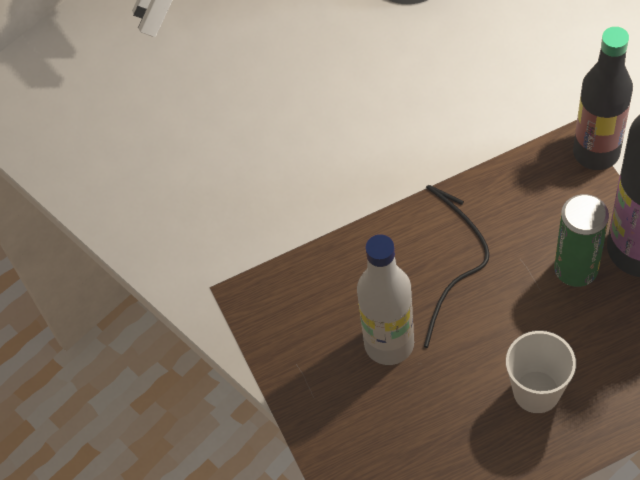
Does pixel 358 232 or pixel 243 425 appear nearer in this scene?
pixel 358 232

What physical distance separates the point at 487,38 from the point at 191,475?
99.0 cm

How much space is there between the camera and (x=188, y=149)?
69.47 inches

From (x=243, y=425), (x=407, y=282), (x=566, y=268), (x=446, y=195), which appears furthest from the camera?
(x=243, y=425)

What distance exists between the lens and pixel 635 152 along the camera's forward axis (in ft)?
4.67

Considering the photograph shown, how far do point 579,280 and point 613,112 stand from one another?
204mm

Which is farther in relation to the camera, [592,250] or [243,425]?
[243,425]

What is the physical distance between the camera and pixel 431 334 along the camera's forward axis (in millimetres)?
1594

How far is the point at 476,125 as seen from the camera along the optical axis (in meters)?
1.74

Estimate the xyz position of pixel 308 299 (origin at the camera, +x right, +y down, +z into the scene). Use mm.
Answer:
(-14, 73, 1637)

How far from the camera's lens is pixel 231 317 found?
163.3 centimetres

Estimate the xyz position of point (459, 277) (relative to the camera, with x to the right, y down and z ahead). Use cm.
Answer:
(17.0, 4.6, 162.7)

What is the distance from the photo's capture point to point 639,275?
160.9cm

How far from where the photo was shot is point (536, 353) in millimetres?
1528

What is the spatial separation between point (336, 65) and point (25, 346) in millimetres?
1010

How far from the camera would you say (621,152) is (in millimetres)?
1704

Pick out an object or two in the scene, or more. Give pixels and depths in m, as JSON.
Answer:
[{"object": "can", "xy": [581, 240], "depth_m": 1.513}]

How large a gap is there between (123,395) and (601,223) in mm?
1203
